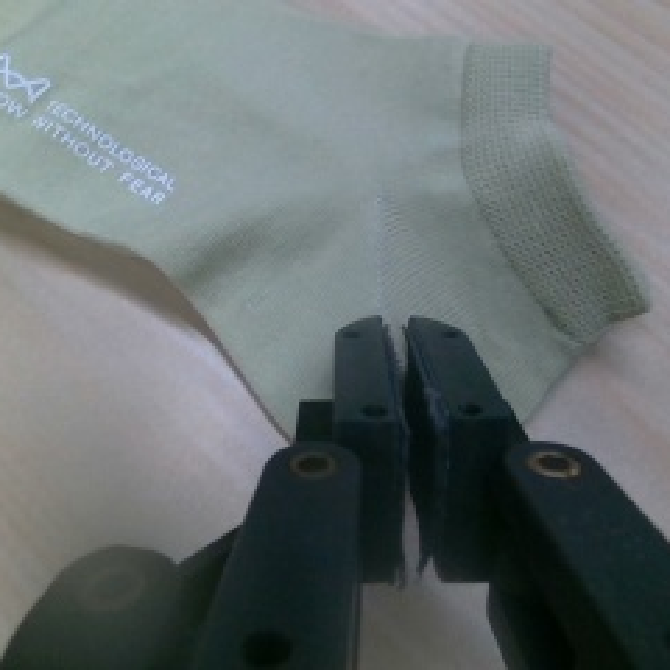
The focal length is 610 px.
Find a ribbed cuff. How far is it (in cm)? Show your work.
Location: (576, 272)
Edge pixels: (484, 213), (574, 175)
Span in the image = sqrt((574 - 484)^2 + (213 - 175)^2) = 98 px
Actual span ≈ 1.8 cm
Depth = focal length * actual span / span in the image = 610 * 1.8 / 98 = 11.2 cm
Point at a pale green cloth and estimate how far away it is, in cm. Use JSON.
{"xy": [319, 160], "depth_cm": 12.3}
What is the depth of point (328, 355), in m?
0.103
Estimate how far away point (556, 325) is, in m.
0.112
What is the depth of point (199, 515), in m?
0.107
